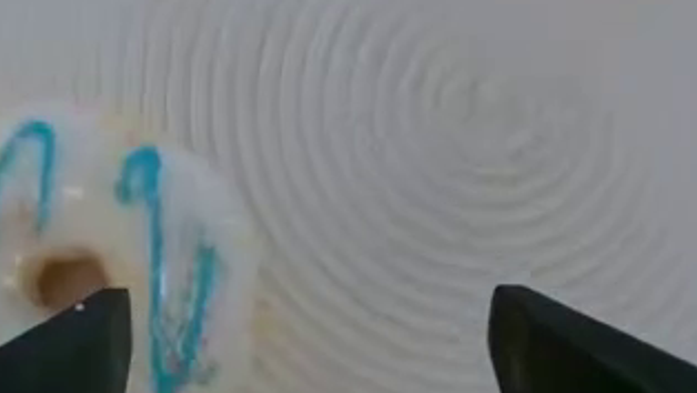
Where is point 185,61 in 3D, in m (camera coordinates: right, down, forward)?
(-0.041, -0.034, 0.177)

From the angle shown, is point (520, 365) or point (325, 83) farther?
point (325, 83)

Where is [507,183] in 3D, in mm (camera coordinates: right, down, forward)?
(39, -3, 188)

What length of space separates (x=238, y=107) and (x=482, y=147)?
2.46 inches

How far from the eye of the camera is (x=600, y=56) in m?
0.195

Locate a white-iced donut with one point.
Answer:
[52,263]

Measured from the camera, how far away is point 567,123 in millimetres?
192

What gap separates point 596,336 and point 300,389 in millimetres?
98

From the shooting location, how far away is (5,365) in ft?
0.242

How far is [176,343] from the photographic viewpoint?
141 millimetres

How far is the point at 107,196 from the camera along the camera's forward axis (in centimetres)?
14.2

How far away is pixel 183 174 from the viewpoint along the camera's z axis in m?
0.148

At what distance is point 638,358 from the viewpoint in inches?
3.29

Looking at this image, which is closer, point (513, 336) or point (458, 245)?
point (513, 336)

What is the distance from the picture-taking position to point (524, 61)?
0.192 m

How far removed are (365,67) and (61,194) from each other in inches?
3.26

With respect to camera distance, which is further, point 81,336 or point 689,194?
point 689,194

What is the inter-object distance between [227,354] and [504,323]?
0.066m
